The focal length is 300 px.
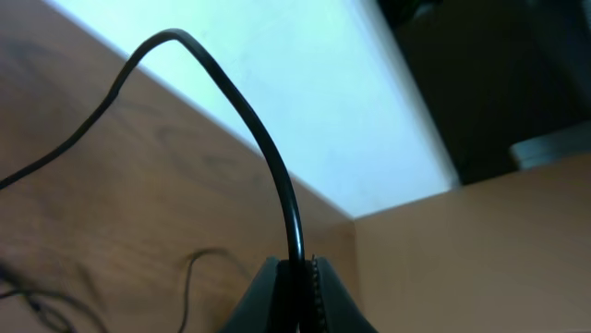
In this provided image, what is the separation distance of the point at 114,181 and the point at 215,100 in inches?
10.24

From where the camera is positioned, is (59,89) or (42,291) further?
(59,89)

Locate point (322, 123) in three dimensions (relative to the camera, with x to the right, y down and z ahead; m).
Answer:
(0.057, -0.098, 0.675)

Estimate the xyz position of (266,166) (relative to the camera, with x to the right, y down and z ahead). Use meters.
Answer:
(-0.077, 0.000, 0.754)

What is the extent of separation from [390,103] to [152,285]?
550 mm

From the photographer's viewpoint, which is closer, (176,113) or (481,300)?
(176,113)

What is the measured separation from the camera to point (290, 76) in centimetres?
56.5

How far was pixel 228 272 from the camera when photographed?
54.4 centimetres

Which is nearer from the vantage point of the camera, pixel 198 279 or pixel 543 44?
pixel 198 279

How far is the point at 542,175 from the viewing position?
0.765 m

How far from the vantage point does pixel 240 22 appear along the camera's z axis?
472 mm

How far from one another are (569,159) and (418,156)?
0.366 meters

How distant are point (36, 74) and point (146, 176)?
0.611 ft

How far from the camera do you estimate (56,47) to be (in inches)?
16.19

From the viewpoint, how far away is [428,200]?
0.934m

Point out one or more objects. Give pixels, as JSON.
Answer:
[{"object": "black cable", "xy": [276, 166]}]

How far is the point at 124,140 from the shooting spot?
45.4 cm

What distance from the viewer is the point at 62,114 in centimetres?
39.1
